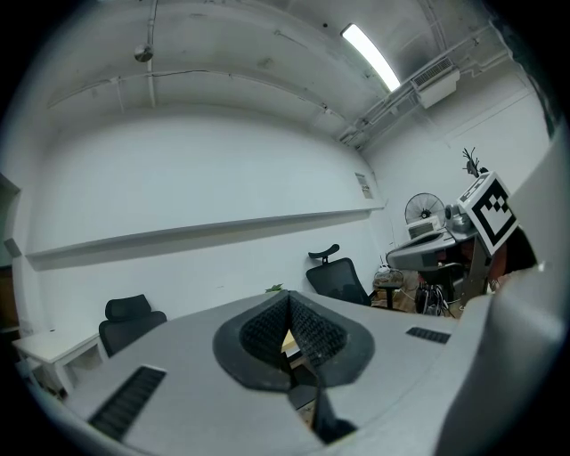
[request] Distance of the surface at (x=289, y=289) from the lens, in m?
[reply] Roughly 1.21 m.
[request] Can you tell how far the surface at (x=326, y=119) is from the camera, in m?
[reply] Roughly 1.93 m.
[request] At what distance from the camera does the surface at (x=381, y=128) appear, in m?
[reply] Roughly 2.31 m.
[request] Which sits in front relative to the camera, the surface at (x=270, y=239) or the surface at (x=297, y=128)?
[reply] The surface at (x=270, y=239).
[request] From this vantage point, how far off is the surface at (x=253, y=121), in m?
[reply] Roughly 1.45 m.
